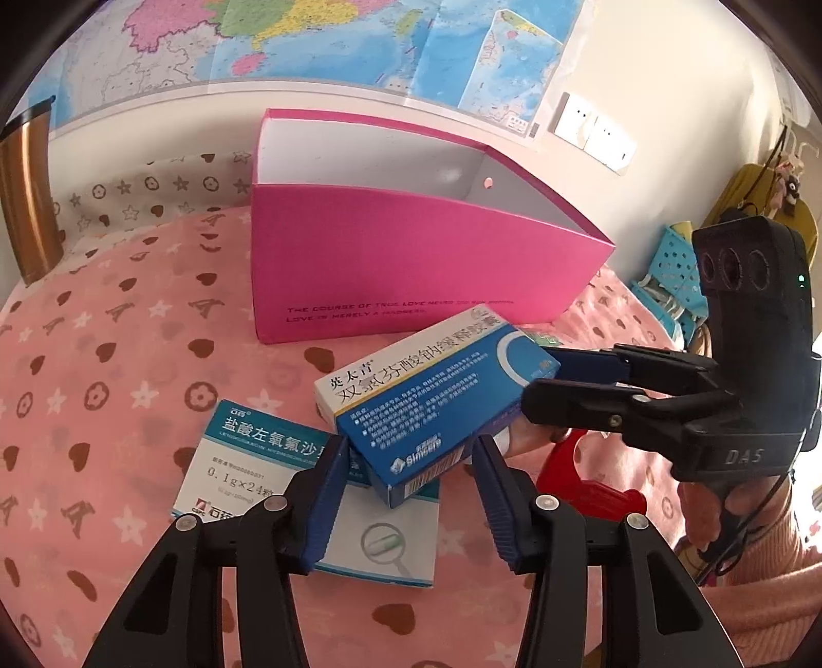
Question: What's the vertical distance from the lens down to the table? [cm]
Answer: 15.4 cm

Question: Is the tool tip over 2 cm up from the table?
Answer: yes

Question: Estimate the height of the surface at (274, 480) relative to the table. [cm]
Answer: 1.8 cm

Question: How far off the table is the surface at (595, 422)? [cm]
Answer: 8.3 cm

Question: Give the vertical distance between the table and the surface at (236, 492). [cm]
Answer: 1.8 cm

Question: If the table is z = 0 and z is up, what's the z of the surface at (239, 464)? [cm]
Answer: 1.8 cm

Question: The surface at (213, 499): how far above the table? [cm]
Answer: 1.8 cm

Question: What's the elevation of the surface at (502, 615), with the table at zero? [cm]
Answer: 0.0 cm

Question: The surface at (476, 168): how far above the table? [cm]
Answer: 7.4 cm

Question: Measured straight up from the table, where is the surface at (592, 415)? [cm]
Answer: 8.4 cm

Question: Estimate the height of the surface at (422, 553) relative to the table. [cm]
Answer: 1.7 cm

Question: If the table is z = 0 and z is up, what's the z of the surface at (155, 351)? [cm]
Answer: 0.0 cm

